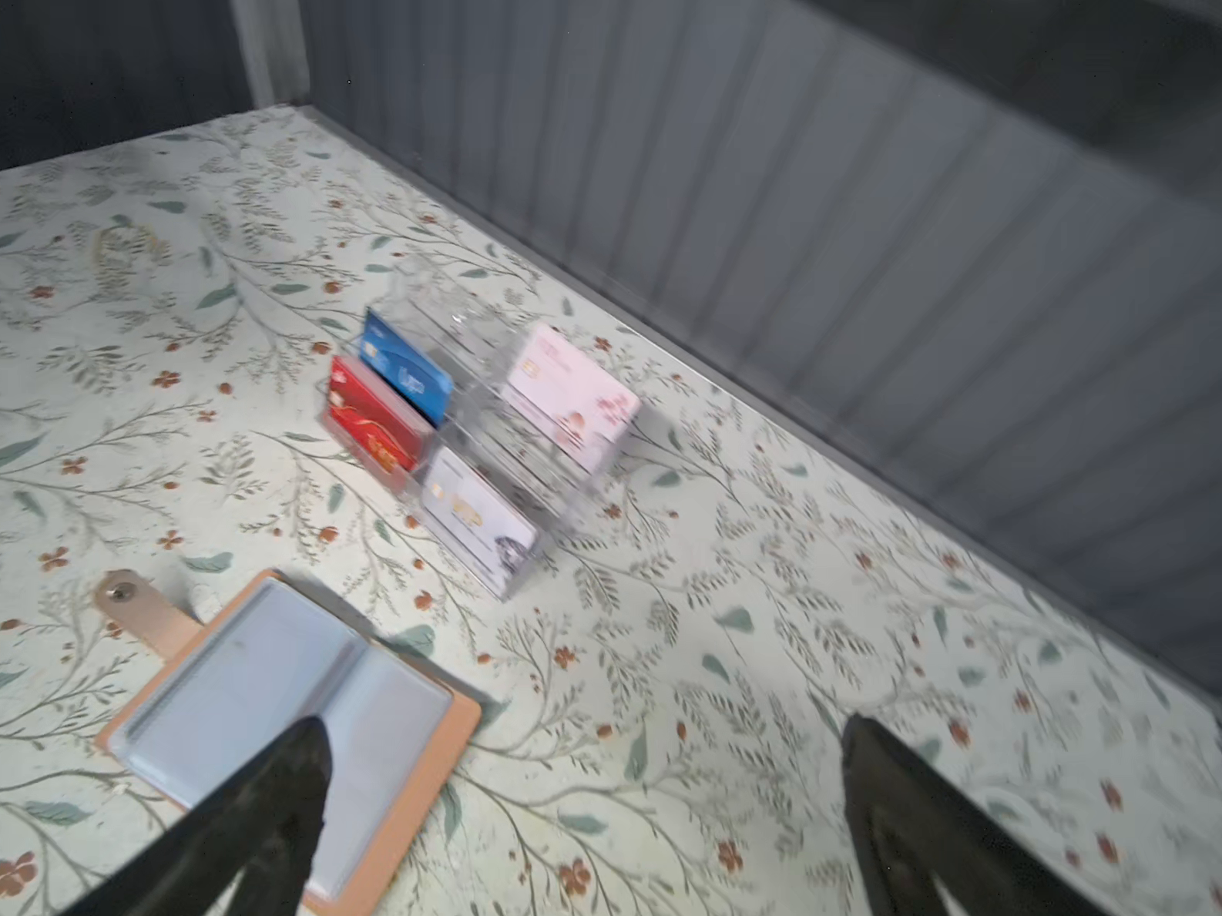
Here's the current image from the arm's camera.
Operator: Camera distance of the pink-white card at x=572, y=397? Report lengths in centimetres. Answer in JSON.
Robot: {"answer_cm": 33.7}
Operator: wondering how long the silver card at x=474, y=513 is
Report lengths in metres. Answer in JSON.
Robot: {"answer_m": 0.090}
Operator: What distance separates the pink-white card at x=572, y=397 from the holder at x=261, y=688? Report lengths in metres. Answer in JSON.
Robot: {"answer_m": 0.228}
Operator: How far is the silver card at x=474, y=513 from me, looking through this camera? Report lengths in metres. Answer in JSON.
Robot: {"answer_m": 0.340}
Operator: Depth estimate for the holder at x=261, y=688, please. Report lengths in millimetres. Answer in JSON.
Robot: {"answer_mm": 269}
